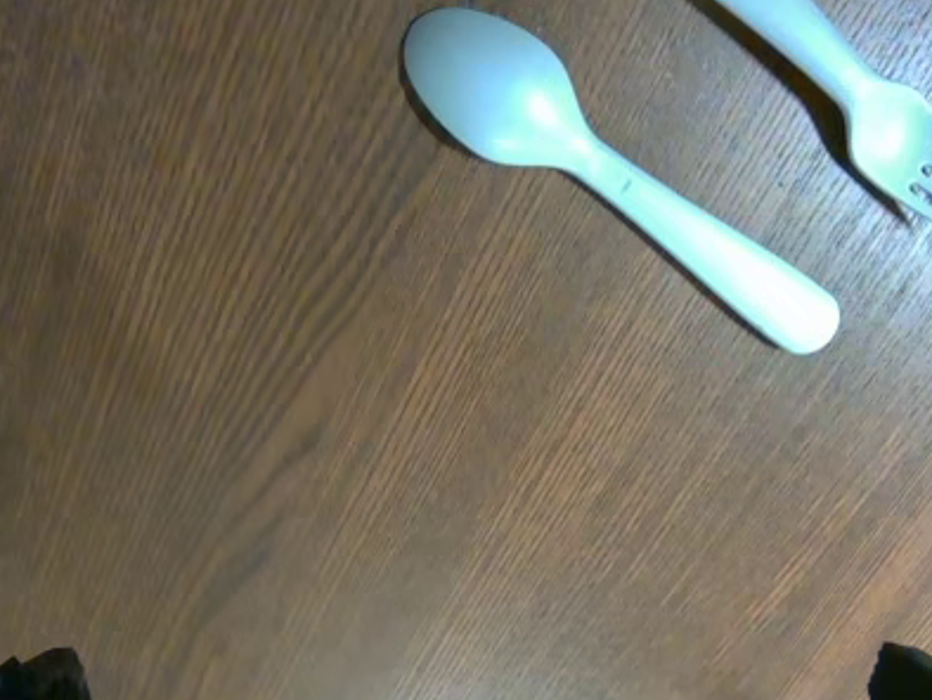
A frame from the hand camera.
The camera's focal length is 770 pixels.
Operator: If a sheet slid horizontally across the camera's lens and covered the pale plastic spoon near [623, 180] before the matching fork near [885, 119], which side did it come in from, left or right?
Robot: Left.
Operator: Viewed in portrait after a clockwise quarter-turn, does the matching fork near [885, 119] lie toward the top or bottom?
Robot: Bottom.
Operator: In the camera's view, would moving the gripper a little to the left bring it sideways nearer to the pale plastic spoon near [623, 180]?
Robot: No.
